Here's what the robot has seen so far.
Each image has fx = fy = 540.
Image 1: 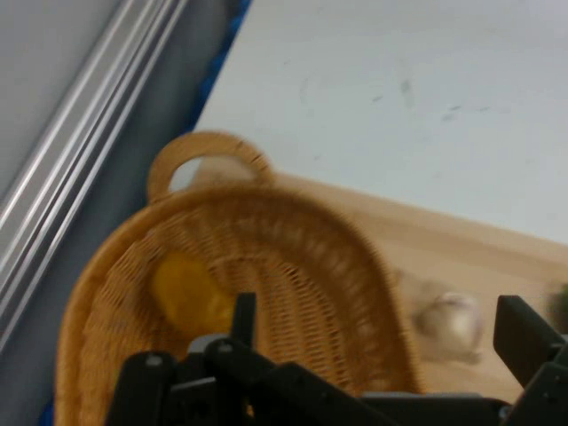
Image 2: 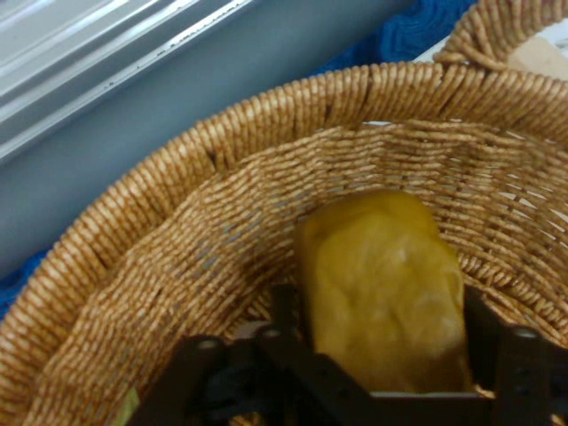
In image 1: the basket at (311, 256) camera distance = 46.2 cm
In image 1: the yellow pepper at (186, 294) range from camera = 42.3 cm
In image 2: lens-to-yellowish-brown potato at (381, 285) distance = 14.8 cm
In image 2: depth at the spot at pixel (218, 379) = 12.4 cm
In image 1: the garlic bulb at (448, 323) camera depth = 44.0 cm
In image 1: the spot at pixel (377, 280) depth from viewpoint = 41.7 cm
